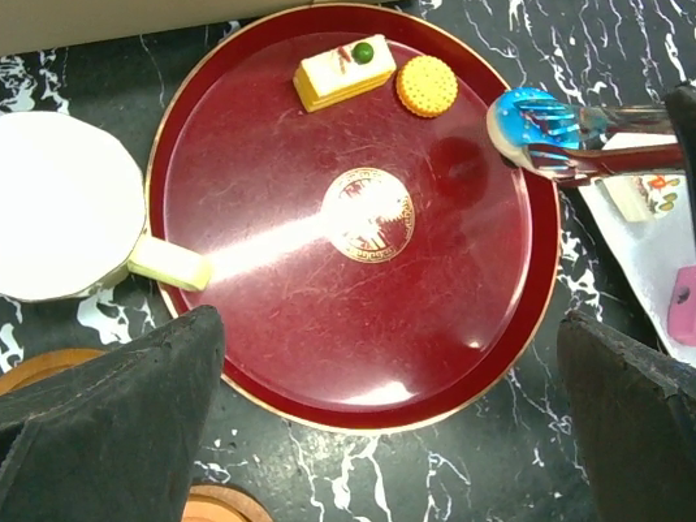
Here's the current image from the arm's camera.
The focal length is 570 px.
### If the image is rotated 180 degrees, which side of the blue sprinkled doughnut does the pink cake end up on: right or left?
left

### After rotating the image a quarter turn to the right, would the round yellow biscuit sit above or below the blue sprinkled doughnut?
above

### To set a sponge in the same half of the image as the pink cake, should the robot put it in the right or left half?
right

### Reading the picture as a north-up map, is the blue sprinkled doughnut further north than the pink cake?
yes

